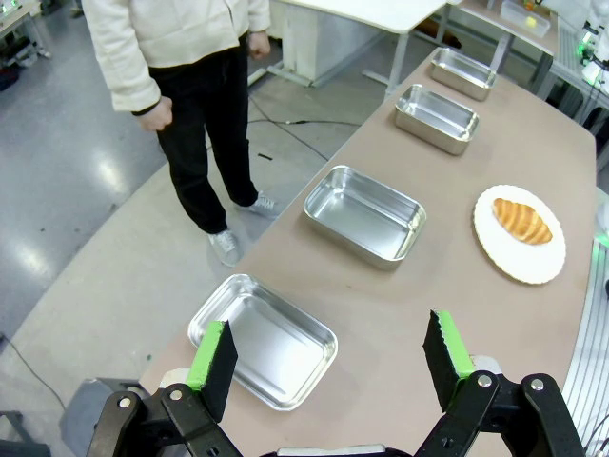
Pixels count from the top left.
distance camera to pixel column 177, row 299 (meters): 1.48
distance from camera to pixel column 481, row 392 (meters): 0.09
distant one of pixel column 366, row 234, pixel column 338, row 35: pixel column 338, row 35
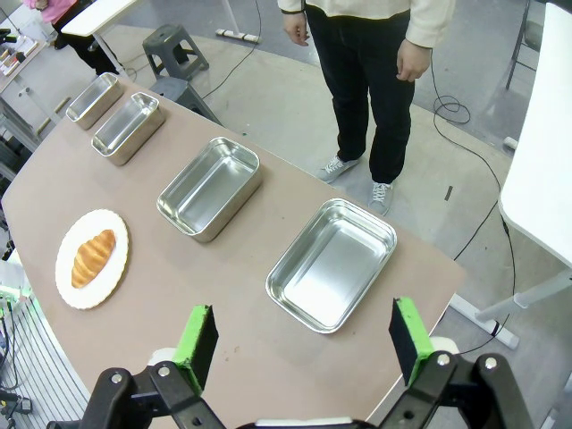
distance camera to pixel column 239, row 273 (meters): 0.53
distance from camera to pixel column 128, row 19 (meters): 3.17
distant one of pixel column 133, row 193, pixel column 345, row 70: pixel column 345, row 70
